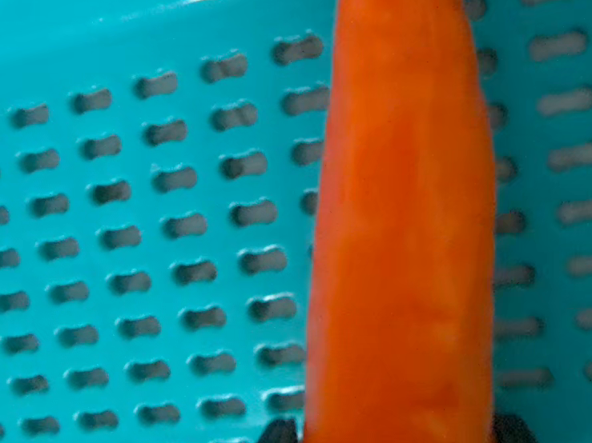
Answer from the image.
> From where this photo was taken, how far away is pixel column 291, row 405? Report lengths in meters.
Maybe 0.122 m.
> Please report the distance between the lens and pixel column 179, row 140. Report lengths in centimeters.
I'd estimate 11.5 cm.
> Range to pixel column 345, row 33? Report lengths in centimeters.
Estimated at 7.5 cm.
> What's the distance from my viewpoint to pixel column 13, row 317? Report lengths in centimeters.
Looks like 14.1 cm.
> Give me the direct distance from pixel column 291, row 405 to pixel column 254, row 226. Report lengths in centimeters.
It's about 3.7 cm.
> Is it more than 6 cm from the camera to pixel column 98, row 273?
Yes
